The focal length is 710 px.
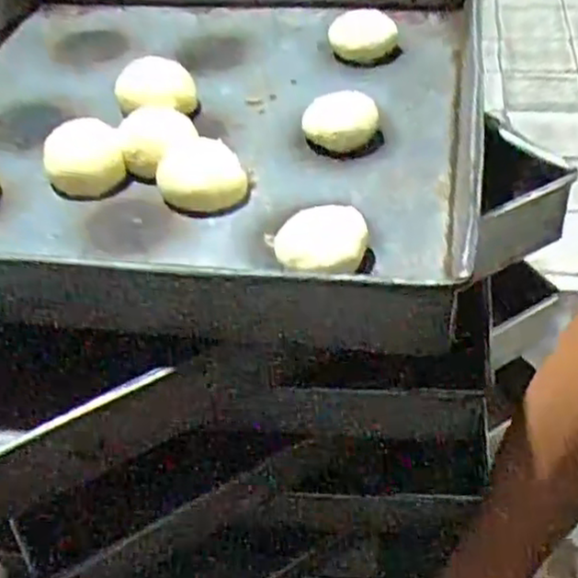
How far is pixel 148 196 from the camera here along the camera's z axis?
0.508 meters

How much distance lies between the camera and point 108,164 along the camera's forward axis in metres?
0.531

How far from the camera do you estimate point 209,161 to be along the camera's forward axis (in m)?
0.516

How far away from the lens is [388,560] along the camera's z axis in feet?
1.713

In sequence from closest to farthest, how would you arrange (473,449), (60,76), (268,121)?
(473,449) < (268,121) < (60,76)

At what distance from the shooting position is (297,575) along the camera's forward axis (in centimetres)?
53.5

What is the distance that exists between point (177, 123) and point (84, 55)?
0.202 metres

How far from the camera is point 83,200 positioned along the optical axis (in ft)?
1.706

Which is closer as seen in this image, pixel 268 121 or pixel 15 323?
pixel 15 323

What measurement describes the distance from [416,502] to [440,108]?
1.008ft

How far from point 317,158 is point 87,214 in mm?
172

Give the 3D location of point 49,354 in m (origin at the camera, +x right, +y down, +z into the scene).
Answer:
(-0.146, 0.040, 0.441)

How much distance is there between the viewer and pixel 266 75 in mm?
638

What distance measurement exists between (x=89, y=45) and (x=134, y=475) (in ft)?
1.399

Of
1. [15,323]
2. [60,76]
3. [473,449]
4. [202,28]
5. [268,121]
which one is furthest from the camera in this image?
[202,28]

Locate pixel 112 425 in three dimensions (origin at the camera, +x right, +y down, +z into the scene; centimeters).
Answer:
(-11.5, 8.9, 46.4)

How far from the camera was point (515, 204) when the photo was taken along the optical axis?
0.487m

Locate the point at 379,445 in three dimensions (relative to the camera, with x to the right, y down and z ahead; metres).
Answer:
(0.065, 0.111, 0.500)

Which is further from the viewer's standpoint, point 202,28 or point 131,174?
point 202,28

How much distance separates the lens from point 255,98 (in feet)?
2.027

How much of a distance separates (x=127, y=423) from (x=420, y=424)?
198 mm

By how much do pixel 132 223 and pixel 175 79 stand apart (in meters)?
0.162

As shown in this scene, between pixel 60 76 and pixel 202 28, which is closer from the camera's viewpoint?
pixel 60 76
